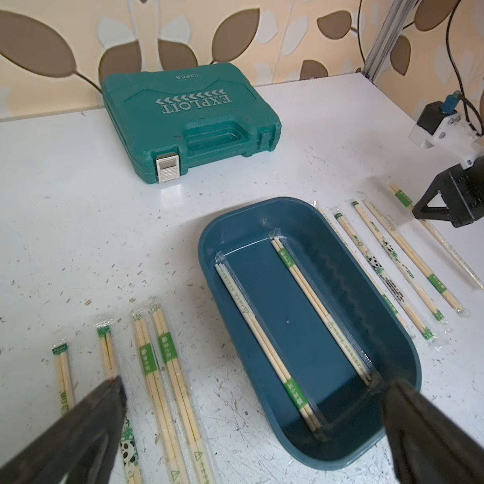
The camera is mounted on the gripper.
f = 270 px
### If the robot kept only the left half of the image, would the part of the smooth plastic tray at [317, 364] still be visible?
No

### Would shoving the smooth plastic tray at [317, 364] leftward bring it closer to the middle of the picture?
Yes

